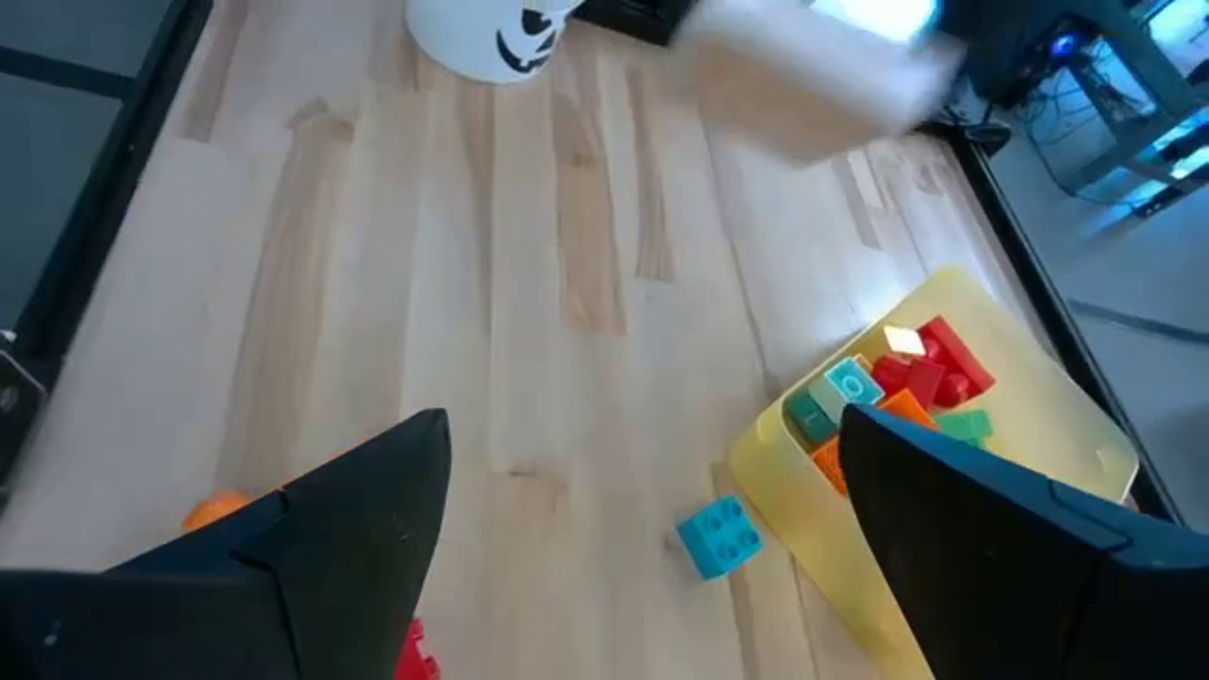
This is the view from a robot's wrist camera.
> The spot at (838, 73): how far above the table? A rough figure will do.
Relative to the table, the height of the spot at (838, 73) is 9 in.
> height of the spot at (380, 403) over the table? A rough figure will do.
Relative to the table, the height of the spot at (380, 403) is 0 in.
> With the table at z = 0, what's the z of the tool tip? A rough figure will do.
The tool tip's height over the table is 8 in.
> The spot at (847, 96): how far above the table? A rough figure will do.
The spot at (847, 96) is 9 in above the table.
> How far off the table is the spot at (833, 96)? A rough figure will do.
Relative to the table, the height of the spot at (833, 96) is 9 in.
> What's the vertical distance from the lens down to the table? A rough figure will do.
The lens's height over the table is 12 in.
